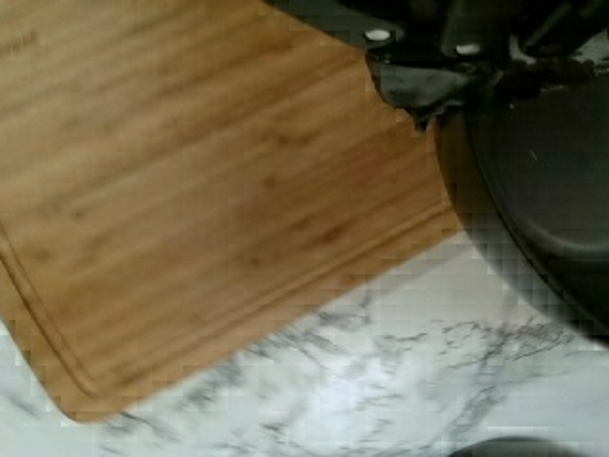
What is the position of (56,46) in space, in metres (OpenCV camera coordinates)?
(-0.169, -0.124, 0.411)

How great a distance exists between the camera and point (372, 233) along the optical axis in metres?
0.378

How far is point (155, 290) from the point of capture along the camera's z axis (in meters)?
0.375

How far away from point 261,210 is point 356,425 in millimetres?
149

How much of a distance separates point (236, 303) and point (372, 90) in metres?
0.168

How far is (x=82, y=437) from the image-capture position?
37.4 cm

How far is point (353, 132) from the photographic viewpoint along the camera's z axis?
390 mm

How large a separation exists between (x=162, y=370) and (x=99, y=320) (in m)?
0.050

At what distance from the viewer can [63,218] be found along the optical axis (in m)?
0.388

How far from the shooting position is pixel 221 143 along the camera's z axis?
0.392m

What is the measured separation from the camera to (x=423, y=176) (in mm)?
383

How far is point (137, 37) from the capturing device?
0.410 metres

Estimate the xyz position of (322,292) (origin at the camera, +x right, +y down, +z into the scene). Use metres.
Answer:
(0.012, 0.041, 0.375)

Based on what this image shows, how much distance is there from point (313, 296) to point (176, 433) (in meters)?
0.120

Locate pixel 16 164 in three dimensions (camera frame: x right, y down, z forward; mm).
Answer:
(-188, -42, 397)

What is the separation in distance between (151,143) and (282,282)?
0.417ft

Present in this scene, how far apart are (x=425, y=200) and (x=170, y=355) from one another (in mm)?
189

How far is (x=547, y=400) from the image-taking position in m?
0.369
